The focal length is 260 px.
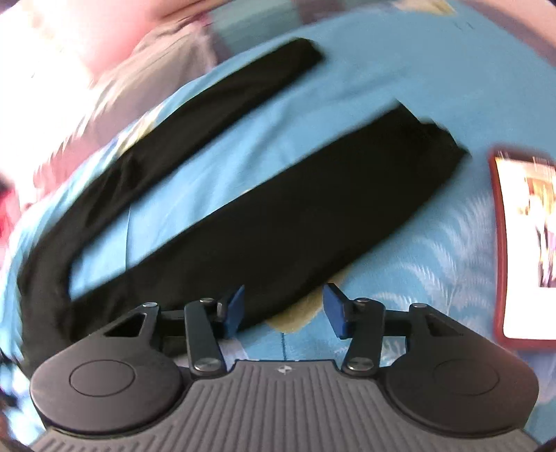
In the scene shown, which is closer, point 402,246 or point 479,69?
point 402,246

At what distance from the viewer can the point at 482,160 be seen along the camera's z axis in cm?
16.2

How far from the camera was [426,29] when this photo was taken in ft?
0.849

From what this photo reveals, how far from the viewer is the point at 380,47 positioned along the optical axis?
0.264 meters

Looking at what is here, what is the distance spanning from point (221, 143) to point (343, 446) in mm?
294

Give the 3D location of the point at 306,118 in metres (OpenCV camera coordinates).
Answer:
(0.024, -0.109, 0.246)

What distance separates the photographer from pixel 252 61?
32.9cm

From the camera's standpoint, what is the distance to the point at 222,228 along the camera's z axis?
22.3cm

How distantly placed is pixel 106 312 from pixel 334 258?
259 mm

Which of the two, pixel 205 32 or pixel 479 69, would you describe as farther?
pixel 205 32

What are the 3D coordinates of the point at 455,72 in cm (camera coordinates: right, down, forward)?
(19.8, -17.9, 21.0)

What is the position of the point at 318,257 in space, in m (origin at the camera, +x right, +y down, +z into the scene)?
(0.025, 0.020, 0.181)

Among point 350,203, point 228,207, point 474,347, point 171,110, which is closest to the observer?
point 474,347

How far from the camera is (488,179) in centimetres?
15.5

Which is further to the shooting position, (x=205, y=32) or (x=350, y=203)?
(x=205, y=32)

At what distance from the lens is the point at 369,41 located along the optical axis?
0.901 feet

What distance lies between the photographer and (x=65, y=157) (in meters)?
0.721

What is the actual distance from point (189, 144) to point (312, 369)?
0.994ft

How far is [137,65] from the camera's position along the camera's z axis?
0.716 meters

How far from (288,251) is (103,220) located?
0.965ft

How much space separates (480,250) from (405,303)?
65mm

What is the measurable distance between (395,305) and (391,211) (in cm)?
6.6

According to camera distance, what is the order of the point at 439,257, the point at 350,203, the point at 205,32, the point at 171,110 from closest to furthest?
the point at 439,257 < the point at 350,203 < the point at 171,110 < the point at 205,32
